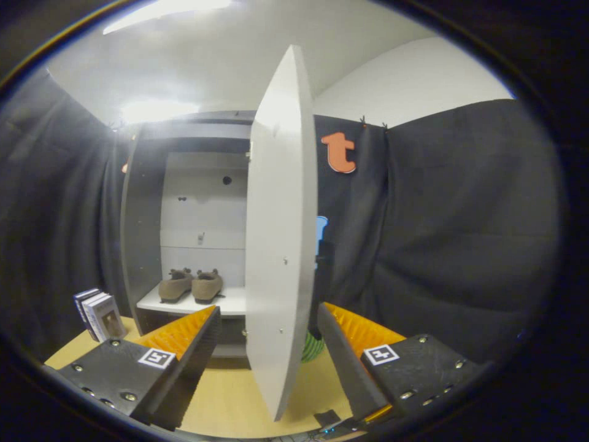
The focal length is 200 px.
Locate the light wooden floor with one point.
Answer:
(230, 399)

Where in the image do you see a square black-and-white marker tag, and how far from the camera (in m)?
(156, 358), 0.050 m

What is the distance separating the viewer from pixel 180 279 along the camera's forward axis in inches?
21.61

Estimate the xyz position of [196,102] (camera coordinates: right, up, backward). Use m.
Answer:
(-0.978, 1.464, -1.592)

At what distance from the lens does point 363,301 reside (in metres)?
1.05

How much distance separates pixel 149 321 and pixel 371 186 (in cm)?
120.9

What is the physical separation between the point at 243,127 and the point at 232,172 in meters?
0.29

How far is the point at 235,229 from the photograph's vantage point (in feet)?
2.50

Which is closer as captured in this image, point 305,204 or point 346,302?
point 305,204

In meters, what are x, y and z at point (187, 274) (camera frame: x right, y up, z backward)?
(-0.361, -0.207, -0.593)

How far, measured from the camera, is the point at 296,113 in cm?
17.3

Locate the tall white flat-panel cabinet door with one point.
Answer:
[280, 232]

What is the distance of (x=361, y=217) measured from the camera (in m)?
1.01

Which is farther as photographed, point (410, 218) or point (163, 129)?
point (410, 218)

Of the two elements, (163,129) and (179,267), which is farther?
(179,267)

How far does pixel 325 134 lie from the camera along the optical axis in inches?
40.42

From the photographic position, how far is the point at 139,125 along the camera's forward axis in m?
0.39

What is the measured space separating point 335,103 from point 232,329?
7.270 feet

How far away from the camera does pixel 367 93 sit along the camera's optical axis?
1.24 m

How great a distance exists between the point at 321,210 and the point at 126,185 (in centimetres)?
85.4
